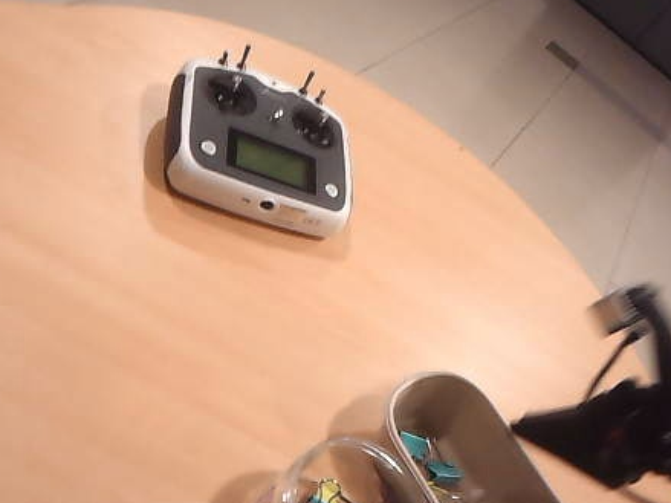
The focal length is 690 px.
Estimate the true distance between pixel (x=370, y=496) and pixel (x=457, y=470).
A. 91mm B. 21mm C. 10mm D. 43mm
A.
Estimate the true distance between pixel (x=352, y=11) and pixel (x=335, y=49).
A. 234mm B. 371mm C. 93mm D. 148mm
B.
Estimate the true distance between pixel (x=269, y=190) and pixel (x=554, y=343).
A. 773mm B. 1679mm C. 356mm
C.
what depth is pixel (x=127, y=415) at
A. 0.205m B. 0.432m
B.
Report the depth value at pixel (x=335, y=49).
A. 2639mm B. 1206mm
A.
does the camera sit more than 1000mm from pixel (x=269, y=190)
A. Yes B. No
B.
